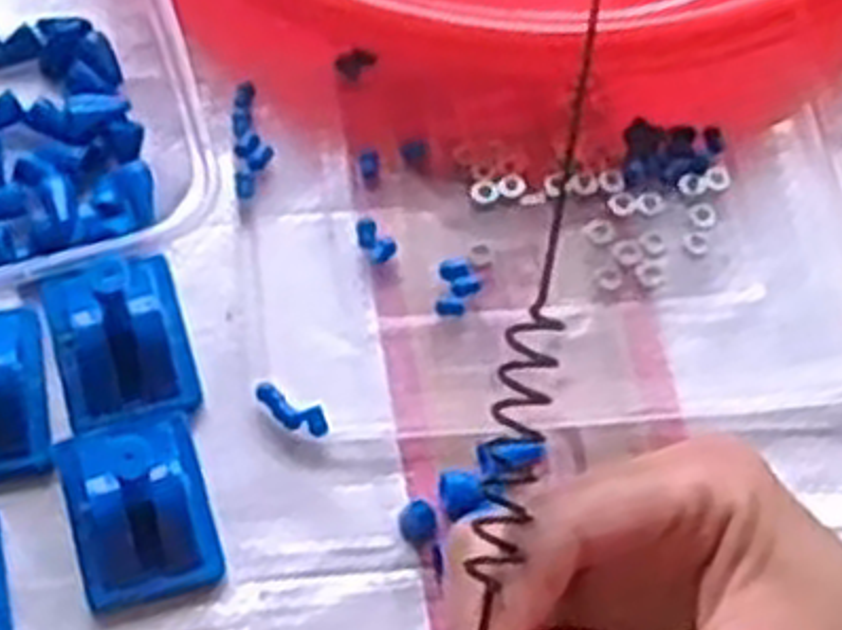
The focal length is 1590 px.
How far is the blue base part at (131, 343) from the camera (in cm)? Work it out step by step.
Edge pixels: (104, 257), (143, 417)
Physical size ≈ 4.1 cm
Size in pixels = √((143 − 104)² + (417 − 257)²) = 165 px
Distance from the camera = focal length × physical size ÷ size in pixels = 1590 × 4.1 ÷ 165 = 39.5 cm
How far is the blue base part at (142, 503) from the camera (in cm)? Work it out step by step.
Edge pixels: (118, 422), (161, 604)
Physical size ≈ 4.5 cm
Size in pixels = √((161 − 118)² + (604 − 422)²) = 187 px
Distance from the camera = focal length × physical size ÷ size in pixels = 1590 × 4.5 ÷ 187 = 38.3 cm
